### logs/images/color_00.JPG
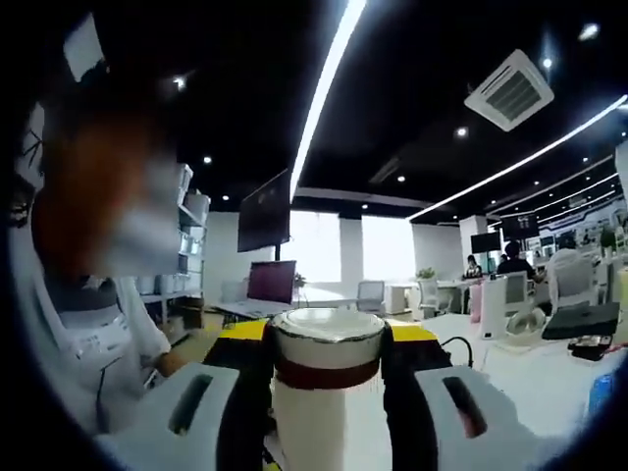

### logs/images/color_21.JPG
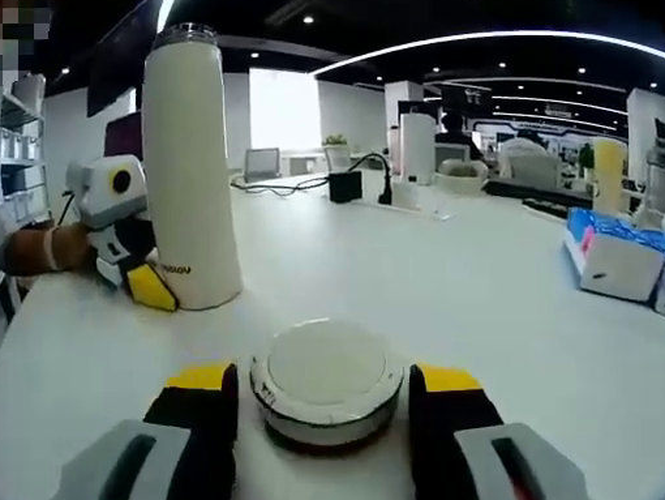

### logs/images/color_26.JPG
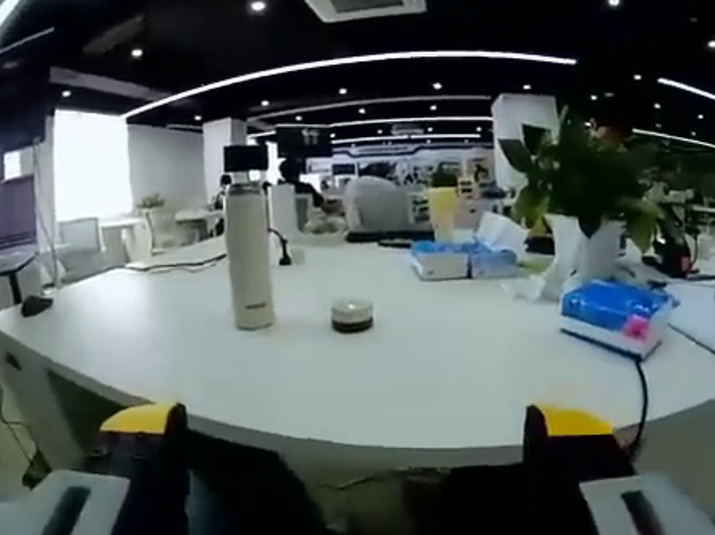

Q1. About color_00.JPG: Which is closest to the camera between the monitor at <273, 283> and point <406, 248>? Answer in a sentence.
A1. Comparing the monitor at <273, 283> and point <406, 248>, the smaller distance from the camera belongs to the monitor at <273, 283>.

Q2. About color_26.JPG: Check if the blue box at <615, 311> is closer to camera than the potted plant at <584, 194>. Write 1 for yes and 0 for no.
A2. 1

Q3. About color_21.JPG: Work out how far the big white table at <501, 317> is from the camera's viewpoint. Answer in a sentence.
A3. The picture puts the big white table at <501, 317> at a depth of 16 cm.

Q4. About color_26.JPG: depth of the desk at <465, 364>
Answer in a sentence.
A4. The desk at <465, 364> appears at a camera distance of 35 cm.

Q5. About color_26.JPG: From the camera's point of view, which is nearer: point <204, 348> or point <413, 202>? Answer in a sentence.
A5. Looking at point <204, 348> and point <413, 202>, what sits nearer the lens is point <204, 348>.

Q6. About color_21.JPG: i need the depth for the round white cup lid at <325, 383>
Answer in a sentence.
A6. Seen from the camera, the round white cup lid at <325, 383> lies at a depth of 9 cm.

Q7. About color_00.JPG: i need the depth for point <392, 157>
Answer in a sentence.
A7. As far as I can tell, point <392, 157> is 329 cm from the camera.

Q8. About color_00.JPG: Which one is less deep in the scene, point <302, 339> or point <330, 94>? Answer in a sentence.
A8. The nearer to the camera, of point <302, 339> and point <330, 94>, is point <302, 339>.

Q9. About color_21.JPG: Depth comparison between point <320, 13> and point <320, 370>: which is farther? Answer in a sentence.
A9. In terms of distance to the camera, between point <320, 13> and point <320, 370> the larger belongs to point <320, 13>.

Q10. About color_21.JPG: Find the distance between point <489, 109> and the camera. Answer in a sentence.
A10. The camera's distance to point <489, 109> comes out to 233 cm.

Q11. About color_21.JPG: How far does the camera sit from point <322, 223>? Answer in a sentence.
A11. The camera is separated from point <322, 223> by 41 cm.

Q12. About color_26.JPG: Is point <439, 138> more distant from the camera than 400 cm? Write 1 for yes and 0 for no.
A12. 1

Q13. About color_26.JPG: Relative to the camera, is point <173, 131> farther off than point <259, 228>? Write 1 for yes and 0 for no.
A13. 1

